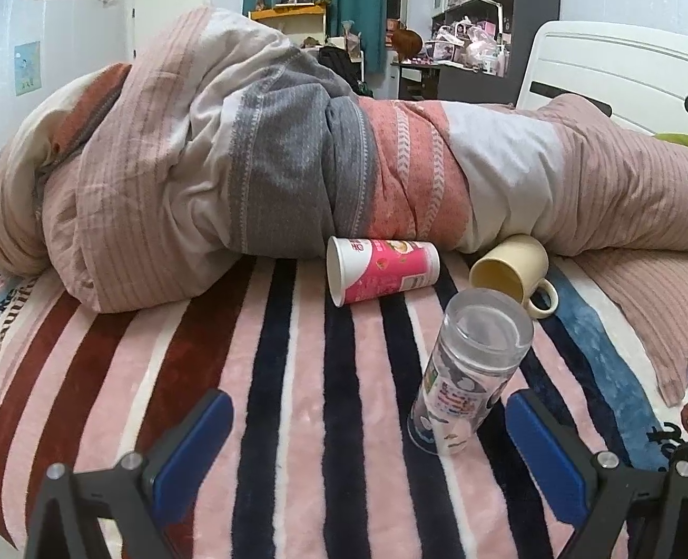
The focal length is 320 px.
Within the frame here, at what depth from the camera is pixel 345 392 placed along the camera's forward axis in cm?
28.4

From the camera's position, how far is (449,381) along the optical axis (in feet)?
0.602

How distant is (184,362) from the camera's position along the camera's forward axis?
0.306 m

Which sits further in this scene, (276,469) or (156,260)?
(156,260)

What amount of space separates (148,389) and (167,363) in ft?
0.121

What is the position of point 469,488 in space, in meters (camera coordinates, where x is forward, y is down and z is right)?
(0.203, 0.165, 0.097)

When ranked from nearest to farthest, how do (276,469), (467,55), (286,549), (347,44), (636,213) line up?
1. (286,549)
2. (276,469)
3. (636,213)
4. (467,55)
5. (347,44)

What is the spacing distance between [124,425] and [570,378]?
1.524 feet

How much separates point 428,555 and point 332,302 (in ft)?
0.951

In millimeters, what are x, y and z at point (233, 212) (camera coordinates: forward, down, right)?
(325, -71, -118)

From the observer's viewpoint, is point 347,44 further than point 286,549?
Yes

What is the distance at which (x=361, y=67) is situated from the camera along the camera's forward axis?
88.57 inches

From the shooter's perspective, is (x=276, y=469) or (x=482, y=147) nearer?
(x=276, y=469)

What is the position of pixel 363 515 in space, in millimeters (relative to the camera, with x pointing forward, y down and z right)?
(192, 174, 11)

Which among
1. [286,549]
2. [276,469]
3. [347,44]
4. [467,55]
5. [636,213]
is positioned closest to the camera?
[286,549]

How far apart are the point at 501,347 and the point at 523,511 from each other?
15.2cm

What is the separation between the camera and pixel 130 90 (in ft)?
0.839

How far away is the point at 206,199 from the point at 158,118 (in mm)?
113

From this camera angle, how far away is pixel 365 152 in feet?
1.157

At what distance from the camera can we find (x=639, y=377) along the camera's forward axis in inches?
9.93

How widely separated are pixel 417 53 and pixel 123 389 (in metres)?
2.496

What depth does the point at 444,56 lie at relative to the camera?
4.066 feet

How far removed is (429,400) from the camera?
209 millimetres
